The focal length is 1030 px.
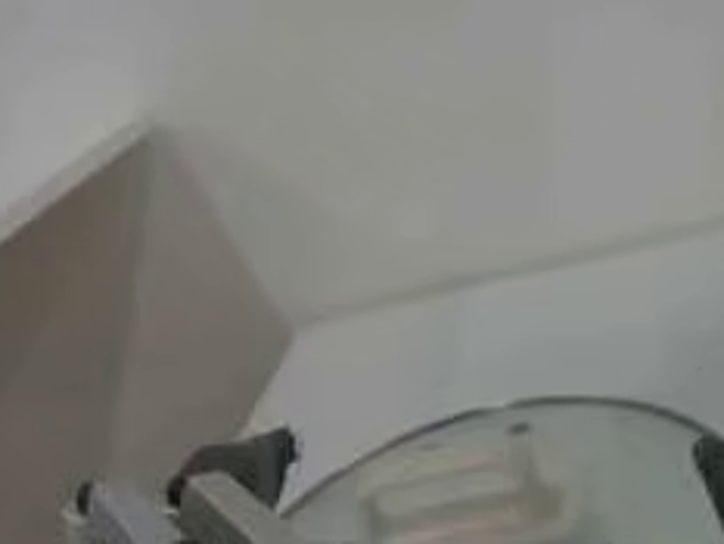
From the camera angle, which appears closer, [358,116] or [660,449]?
[660,449]

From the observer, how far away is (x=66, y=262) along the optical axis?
2.981 ft

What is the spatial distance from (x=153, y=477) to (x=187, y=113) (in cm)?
35.4

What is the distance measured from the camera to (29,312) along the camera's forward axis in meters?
0.937

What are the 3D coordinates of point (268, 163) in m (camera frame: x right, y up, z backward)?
(-0.073, 0.088, -0.829)

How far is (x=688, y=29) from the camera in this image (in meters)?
0.714

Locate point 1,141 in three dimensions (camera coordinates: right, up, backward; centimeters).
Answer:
(-29.7, 11.0, -87.5)

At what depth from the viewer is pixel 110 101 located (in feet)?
2.756

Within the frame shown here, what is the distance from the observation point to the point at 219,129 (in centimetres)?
82.9

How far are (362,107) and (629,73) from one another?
0.206 metres

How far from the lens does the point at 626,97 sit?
2.439 feet

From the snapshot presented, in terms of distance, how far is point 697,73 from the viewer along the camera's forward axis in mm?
724

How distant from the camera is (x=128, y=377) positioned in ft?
3.091

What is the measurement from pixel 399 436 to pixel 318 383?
0.414 ft

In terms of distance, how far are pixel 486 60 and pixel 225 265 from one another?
0.928 ft

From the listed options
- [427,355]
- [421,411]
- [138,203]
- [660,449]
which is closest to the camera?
[660,449]

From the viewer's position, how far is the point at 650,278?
0.713 m

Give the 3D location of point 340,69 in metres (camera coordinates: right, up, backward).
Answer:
(-0.015, 0.156, -0.787)

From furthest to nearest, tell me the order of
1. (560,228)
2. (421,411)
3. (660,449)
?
1. (560,228)
2. (421,411)
3. (660,449)

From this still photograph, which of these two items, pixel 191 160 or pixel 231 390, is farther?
pixel 231 390

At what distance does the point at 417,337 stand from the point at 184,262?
0.771ft

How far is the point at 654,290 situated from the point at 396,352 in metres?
0.190
